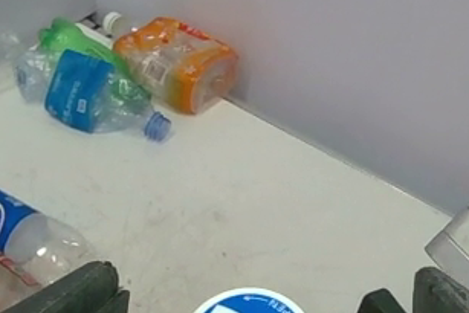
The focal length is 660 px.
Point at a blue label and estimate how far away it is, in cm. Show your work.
Pixel: (81, 75)
Opposite edges: (65, 122), (89, 56)
Size in the image = sqrt((89 - 65)**2 + (122 - 56)**2) = 70 px
Real size ~ 8.6 cm
Distance = focal length * real size / size in the image = 660 * 8.6 / 70 = 81.1 cm
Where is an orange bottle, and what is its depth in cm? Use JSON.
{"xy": [179, 60], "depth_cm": 85.6}
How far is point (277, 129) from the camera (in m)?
0.885
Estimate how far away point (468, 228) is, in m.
0.214
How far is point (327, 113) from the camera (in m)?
0.904
